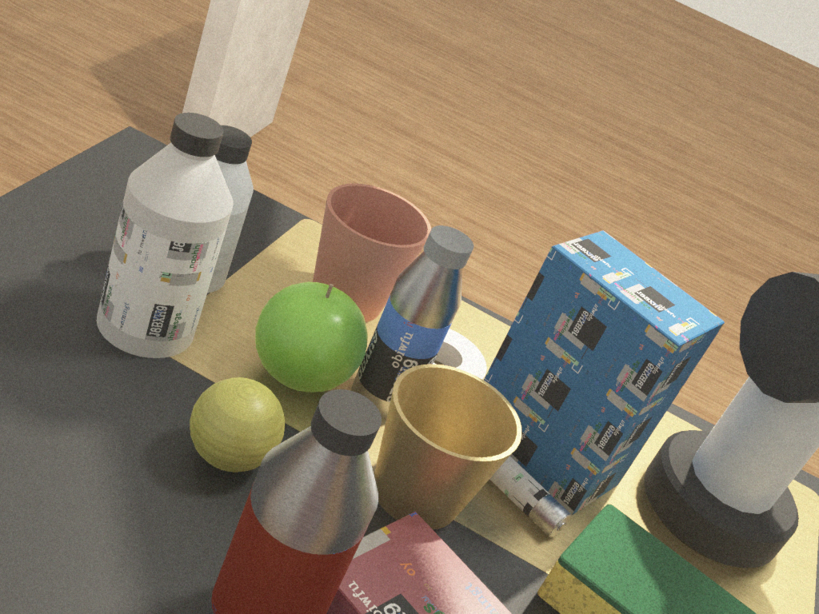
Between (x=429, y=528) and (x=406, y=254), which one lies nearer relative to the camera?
(x=429, y=528)

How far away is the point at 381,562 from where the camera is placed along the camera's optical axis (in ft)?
1.921

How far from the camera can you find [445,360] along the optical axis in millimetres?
803

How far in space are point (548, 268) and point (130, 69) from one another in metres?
1.954

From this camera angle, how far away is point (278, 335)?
2.236 feet

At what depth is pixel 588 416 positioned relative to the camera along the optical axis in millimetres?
688

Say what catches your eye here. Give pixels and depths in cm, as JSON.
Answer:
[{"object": "bottle", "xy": [166, 243], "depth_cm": 64.3}]

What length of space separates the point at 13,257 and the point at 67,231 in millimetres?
54

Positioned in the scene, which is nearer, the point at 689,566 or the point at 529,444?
the point at 689,566

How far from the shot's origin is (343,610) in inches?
22.09

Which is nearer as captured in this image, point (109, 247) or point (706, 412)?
point (109, 247)

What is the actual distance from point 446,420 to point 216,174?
216mm

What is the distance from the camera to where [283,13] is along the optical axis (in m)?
2.164

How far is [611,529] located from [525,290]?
1591 millimetres

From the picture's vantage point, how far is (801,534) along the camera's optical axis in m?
0.792

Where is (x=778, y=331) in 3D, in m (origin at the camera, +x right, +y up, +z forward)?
(0.236, -0.016, 0.668)

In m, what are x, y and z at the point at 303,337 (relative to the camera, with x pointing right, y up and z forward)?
(-0.069, -0.020, 0.677)

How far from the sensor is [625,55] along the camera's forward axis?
12.680 feet
